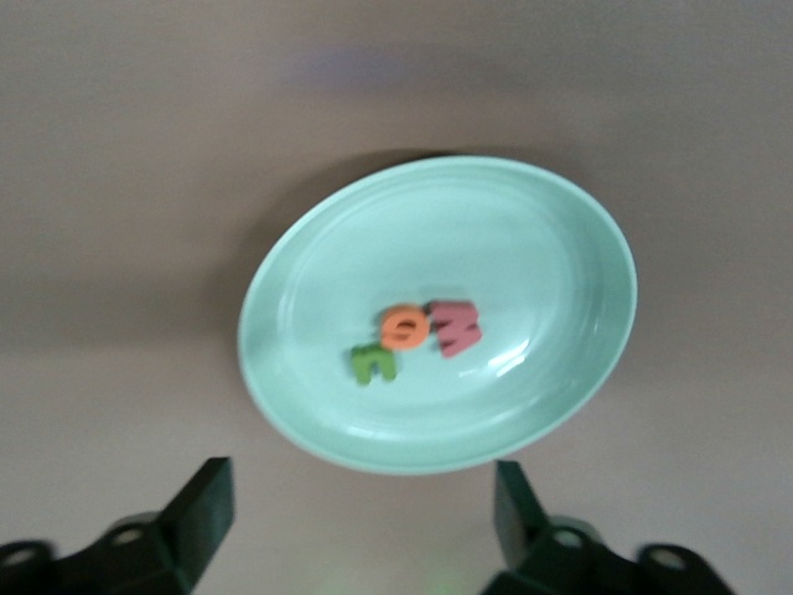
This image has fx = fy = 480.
The span of the blue plate from edge to edge is 191 mm.
Width-wise, the orange letter at [405, 325] comes in at 25 mm.
The Euclidean distance from the orange letter at [405, 325] to the blue plate at [497, 234] measures 66 mm.
The distance between the lens and the orange letter at [405, 325] is 252 mm.
